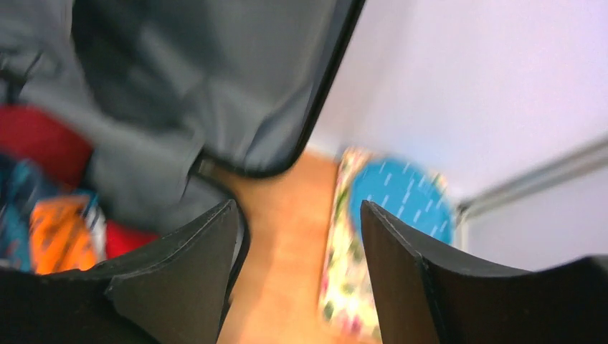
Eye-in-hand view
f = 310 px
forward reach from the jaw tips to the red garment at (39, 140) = 0.163m
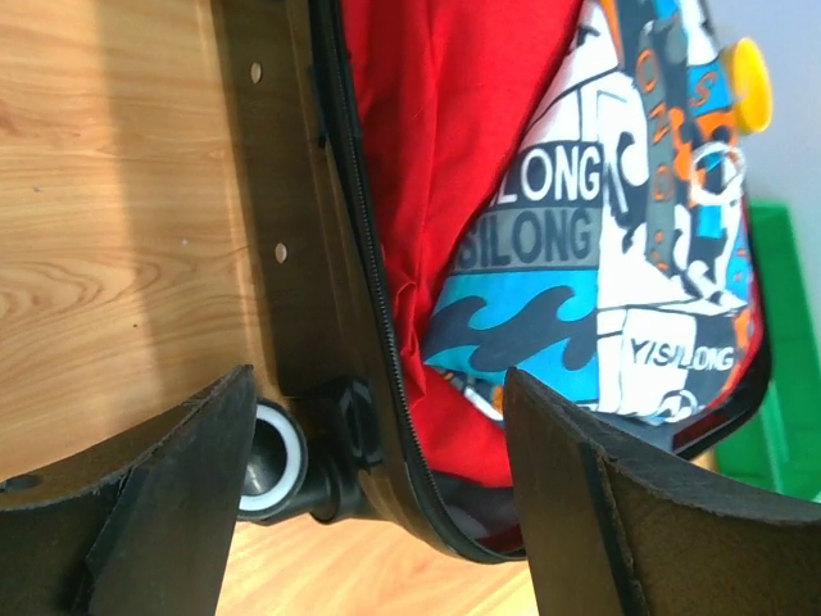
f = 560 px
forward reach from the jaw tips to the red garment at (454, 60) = 0.124m
